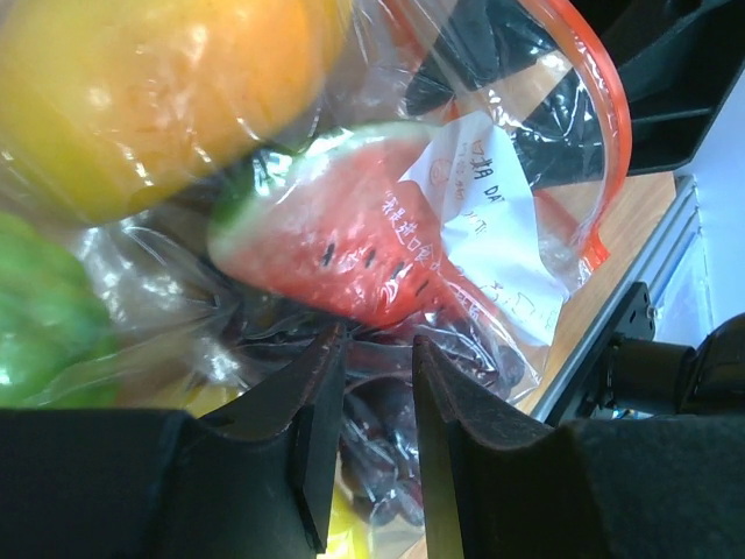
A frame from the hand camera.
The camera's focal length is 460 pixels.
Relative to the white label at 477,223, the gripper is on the left.
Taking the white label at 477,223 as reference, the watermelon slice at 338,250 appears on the left side in the photo.
